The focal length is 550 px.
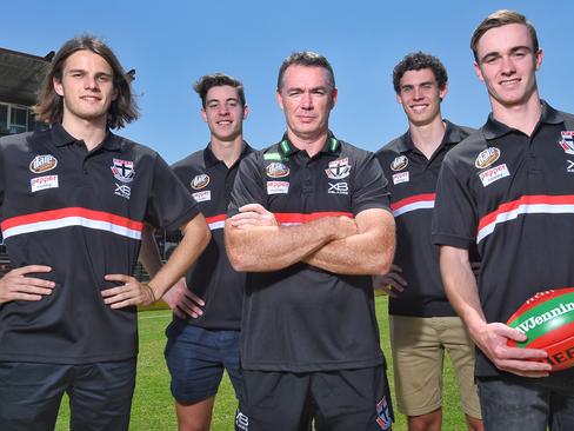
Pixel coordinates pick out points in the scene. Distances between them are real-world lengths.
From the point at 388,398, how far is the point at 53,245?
1.87 metres

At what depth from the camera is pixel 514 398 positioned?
240cm

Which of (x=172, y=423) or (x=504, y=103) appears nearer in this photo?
(x=504, y=103)

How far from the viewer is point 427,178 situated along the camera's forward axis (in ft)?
13.1

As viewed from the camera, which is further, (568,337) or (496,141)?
(496,141)

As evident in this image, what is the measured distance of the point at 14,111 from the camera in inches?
1571

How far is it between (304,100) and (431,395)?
7.67 ft

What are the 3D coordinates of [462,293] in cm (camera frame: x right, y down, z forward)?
(81, 36, 252)

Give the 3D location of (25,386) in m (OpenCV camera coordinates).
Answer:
(-1.26, 0.82, 2.64)

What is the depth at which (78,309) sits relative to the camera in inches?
109

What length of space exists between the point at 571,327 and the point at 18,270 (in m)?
2.54

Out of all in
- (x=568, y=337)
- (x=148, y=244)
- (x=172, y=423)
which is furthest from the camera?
(x=172, y=423)

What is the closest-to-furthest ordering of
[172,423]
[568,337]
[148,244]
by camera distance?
1. [568,337]
2. [148,244]
3. [172,423]

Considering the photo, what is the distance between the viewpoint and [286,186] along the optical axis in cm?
296

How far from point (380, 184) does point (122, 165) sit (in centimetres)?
143

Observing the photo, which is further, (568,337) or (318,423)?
(318,423)

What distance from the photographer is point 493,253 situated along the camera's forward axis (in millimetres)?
2524

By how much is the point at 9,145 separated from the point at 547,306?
2.76m

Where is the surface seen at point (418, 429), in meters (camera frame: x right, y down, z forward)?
(0.95, 1.55, 3.98)

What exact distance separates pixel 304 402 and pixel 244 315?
54 cm

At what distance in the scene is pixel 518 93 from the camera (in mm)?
2600

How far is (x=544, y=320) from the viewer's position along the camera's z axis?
2.25 meters

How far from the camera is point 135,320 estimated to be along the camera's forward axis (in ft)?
9.59
